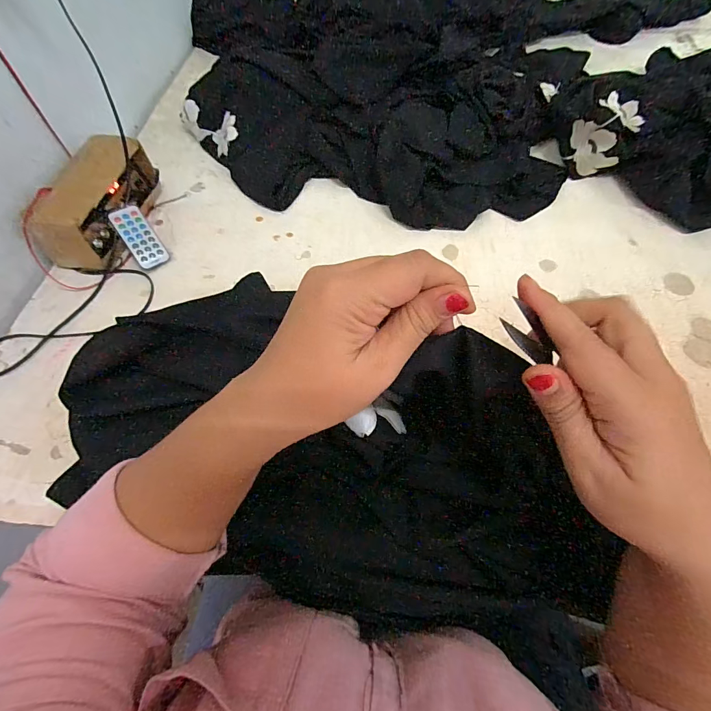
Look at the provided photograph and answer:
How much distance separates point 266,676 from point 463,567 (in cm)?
17.2

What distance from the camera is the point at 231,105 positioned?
598 mm

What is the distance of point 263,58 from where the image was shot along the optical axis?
666mm

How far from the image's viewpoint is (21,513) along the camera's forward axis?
350 mm

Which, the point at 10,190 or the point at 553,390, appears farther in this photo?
the point at 10,190

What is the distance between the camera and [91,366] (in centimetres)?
36.5

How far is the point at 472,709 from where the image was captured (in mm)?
214

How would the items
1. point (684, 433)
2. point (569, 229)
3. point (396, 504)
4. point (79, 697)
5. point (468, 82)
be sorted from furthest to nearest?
point (468, 82) > point (569, 229) > point (396, 504) > point (79, 697) > point (684, 433)

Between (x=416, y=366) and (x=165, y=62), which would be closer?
(x=416, y=366)

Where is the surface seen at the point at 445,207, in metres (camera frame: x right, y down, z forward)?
(0.129, -0.210, 0.527)

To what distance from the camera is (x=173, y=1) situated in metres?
0.71

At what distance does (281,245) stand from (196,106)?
29.0 cm

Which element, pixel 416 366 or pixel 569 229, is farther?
pixel 569 229

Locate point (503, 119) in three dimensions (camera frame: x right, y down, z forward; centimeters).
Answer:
(22.8, -36.6, 57.3)

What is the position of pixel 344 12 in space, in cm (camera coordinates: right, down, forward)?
(-2.1, -68.4, 73.9)

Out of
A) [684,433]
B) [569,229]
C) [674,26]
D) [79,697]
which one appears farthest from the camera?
[674,26]

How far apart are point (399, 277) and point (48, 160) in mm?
574

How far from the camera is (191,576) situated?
24.0 centimetres

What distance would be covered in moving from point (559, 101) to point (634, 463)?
0.71 metres

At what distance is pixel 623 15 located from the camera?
78.8cm

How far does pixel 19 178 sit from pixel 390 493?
0.56 m

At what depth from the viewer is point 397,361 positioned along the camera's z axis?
0.573ft

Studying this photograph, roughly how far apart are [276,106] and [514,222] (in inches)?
16.56
